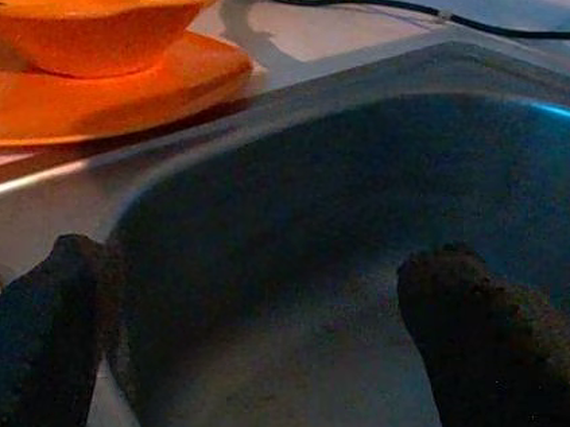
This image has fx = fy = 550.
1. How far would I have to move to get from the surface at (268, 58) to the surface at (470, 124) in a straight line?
153 millimetres
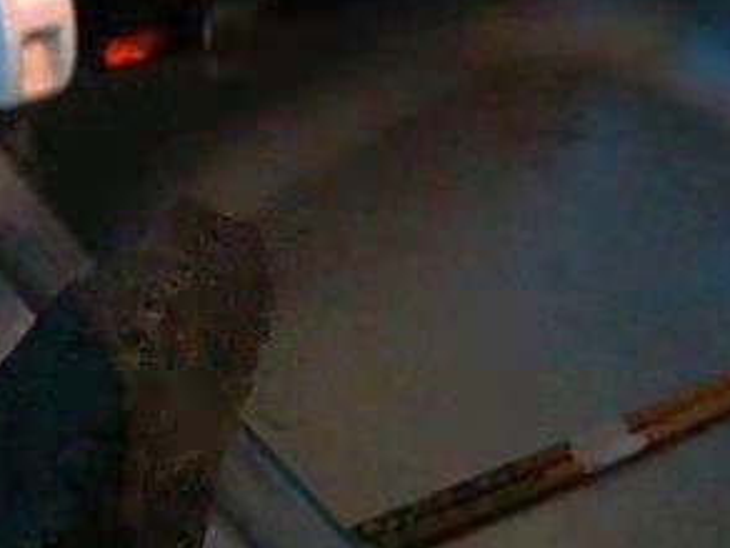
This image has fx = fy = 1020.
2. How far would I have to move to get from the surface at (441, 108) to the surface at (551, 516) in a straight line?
186 millimetres
